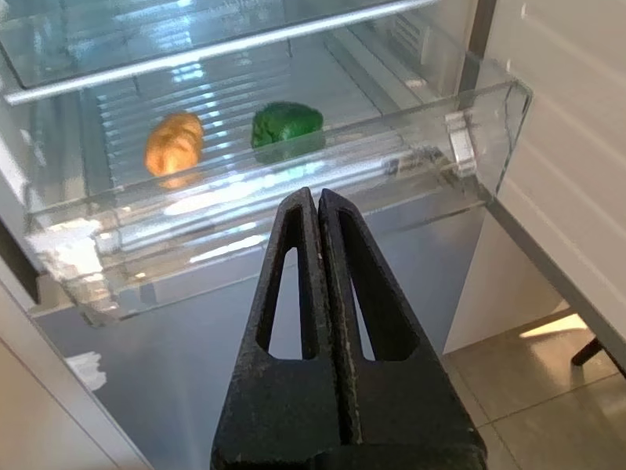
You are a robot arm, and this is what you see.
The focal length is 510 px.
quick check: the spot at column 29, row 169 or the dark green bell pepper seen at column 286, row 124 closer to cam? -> the spot at column 29, row 169
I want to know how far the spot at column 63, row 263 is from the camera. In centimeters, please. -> 43.6 cm
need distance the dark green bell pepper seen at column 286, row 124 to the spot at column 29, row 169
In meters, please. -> 0.294 m
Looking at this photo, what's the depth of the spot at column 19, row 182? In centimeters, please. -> 53.7 cm
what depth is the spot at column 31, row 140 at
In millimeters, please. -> 527 mm
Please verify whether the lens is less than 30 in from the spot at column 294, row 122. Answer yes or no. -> yes
